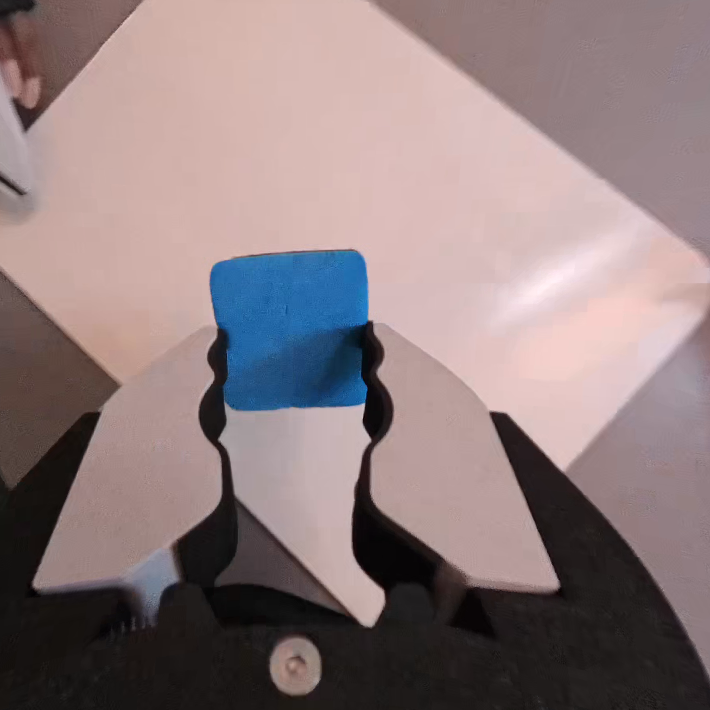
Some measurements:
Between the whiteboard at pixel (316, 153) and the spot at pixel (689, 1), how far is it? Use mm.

around 196 mm

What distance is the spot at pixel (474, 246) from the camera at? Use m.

around 0.224 m

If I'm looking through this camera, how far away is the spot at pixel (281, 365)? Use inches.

around 5.4 in

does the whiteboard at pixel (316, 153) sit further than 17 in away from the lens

no

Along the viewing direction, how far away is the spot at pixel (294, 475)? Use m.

around 0.208 m

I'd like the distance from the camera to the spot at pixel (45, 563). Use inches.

around 2.3 in

